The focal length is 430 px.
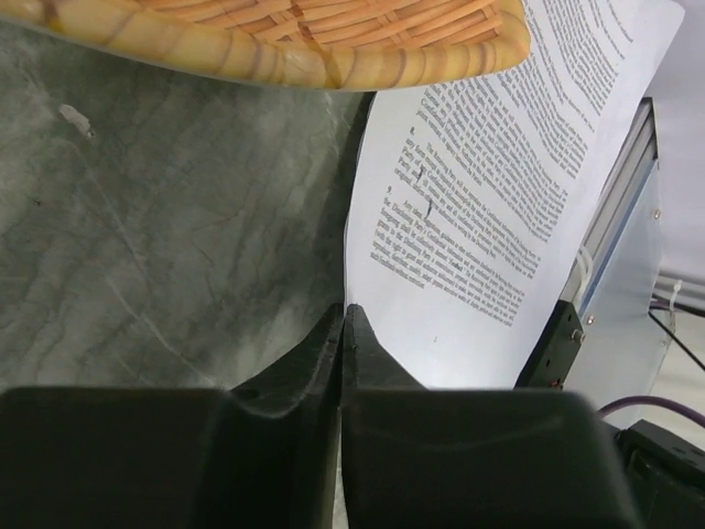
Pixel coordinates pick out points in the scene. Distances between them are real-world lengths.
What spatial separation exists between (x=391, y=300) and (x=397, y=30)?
0.367ft

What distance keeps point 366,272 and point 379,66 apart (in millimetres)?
89

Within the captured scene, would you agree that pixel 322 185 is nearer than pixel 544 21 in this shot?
Yes

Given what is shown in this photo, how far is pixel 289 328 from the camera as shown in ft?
0.523

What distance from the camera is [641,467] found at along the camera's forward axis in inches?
9.29

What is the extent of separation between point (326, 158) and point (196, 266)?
0.190 ft

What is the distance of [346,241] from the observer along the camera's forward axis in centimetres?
16.9

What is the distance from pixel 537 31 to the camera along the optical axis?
222mm

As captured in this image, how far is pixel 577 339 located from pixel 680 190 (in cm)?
21.1

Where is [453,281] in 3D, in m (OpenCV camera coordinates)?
(0.048, 0.010, 0.226)

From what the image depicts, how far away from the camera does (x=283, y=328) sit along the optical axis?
0.518 feet

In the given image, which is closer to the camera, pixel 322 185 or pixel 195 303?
pixel 195 303

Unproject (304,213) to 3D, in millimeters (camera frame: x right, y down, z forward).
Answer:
(-20, -17, 152)

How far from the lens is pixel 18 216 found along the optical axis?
0.098 metres

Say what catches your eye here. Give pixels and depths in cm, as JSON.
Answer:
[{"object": "metal rail", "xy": [611, 220], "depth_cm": 37.6}, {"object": "woven orange mat", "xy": [308, 32], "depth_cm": 10.7}]

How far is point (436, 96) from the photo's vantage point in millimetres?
186

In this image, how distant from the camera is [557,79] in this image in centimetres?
24.6

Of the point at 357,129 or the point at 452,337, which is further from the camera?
the point at 452,337
